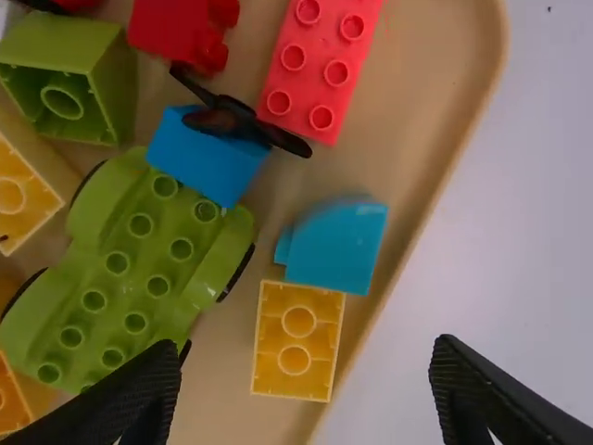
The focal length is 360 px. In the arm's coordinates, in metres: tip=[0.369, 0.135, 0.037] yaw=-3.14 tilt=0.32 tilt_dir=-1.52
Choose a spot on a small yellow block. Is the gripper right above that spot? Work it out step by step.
Small yellow block: pixel (297, 341)
Where the gripper would land: (308, 301)
Gap right in the image ≈ -0.004 m
Gap up in the image ≈ -0.017 m
Image right, in the arm's axes = (cos(yaw), sin(yaw)) = (cos(-3.14), sin(-3.14)) = (-1.000, -0.002)
Image up, in the arm's axes = (-sin(yaw), cos(yaw)) = (0.002, -1.000)
Move = gap right · image right + gap up · image up = -0.004 · (-1.000, -0.002) + (-0.017) · (0.002, -1.000) = (0.004, 0.017) m
Goal = tip + move = (0.369, 0.135) + (0.004, 0.017) = (0.373, 0.152) m
Distance to move = √(0.004² + 0.017²) = 0.017 m
Lined up (within 0.02 m)? 0.017 < 0.02, so yes
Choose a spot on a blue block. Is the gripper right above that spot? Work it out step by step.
Blue block: pixel (207, 158)
Where the gripper would land: (308, 301)
Gap right in the image ≈ -0.031 m
Gap up in the image ≈ 0.053 m
Image right, in the arm's axes = (cos(yaw), sin(yaw)) = (cos(-3.14), sin(-3.14)) = (-1.000, -0.002)
Image up, in the arm's axes = (-sin(yaw), cos(yaw)) = (0.002, -1.000)
Move = gap right · image right + gap up · image up = -0.031 · (-1.000, -0.002) + 0.053 · (0.002, -1.000) = (0.031, -0.053) m
Goal = tip + move = (0.369, 0.135) + (0.031, -0.053) = (0.400, 0.082) m
Distance to move = √(0.031² + (-0.053)²) = 0.061 m
Lined up (within 0.02 m)? 0.061 ≥ 0.02, so no
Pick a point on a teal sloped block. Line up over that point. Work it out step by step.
Teal sloped block: pixel (335, 247)
Where the gripper would land: (308, 301)
Gap right in the image ≈ 0.010 m
Gap up in the image ≈ 0.023 m
Image right, in the arm's axes = (cos(yaw), sin(yaw)) = (cos(-3.14), sin(-3.14)) = (-1.000, -0.002)
Image up, in the arm's axes = (-sin(yaw), cos(yaw)) = (0.002, -1.000)
Move = gap right · image right + gap up · image up = 0.010 · (-1.000, -0.002) + 0.023 · (0.002, -1.000) = (-0.010, -0.023) m
Goal = tip + move = (0.369, 0.135) + (-0.010, -0.023) = (0.359, 0.112) m
Distance to move = √((-0.010)² + (-0.023)²) = 0.025 m
Lined up before the move (within 0.02 m)? 0.025 ≥ 0.02, so no
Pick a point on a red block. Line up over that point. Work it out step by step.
Red block: pixel (321, 65)
Where the gripper would land: (308, 301)
Gap right in the image ≈ 0.006 m
Gap up in the image ≈ 0.087 m
Image right, in the arm's axes = (cos(yaw), sin(yaw)) = (cos(-3.14), sin(-3.14)) = (-1.000, -0.002)
Image up, in the arm's axes = (-sin(yaw), cos(yaw)) = (0.002, -1.000)
Move = gap right · image right + gap up · image up = 0.006 · (-1.000, -0.002) + 0.087 · (0.002, -1.000) = (-0.006, -0.087) m
Goal = tip + move = (0.369, 0.135) + (-0.006, -0.087) = (0.363, 0.048) m
Distance to move = √((-0.006)² + (-0.087)²) = 0.087 m
Lined up before the move (within 0.02 m)? 0.087 ≥ 0.02, so no
